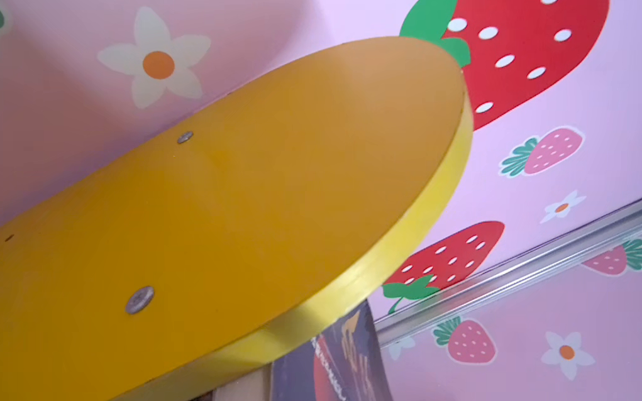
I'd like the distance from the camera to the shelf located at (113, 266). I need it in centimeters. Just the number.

17.2

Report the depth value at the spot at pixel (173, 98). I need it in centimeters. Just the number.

27.8

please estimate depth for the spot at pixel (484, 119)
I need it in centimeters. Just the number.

39.8

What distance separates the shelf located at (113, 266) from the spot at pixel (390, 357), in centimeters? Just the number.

59.4

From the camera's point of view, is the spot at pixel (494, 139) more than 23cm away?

yes

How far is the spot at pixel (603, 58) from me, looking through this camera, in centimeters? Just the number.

38.6

